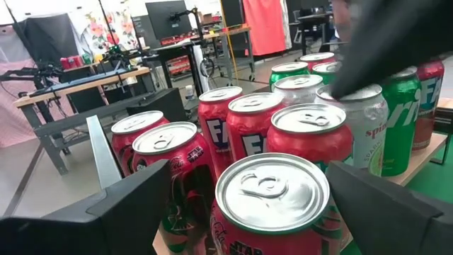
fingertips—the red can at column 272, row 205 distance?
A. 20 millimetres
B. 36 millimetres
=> A.
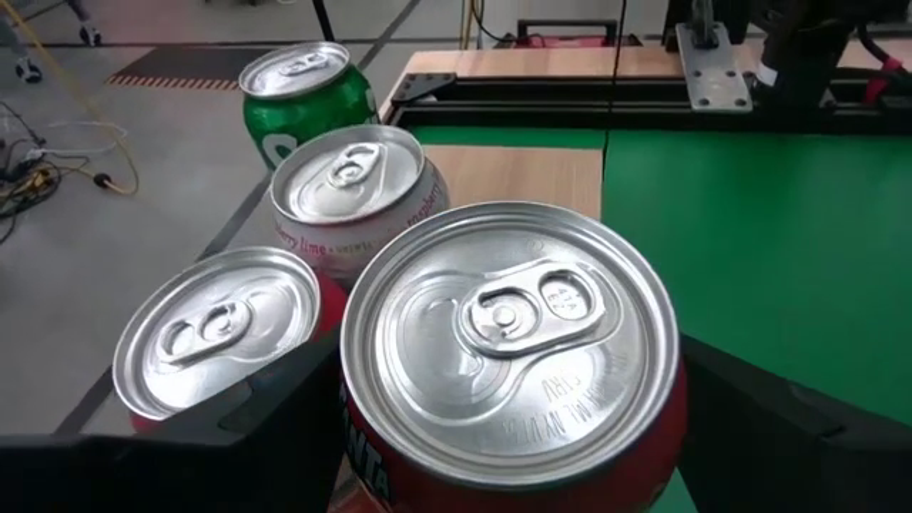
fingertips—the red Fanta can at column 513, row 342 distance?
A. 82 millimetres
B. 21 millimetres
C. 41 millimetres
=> C.
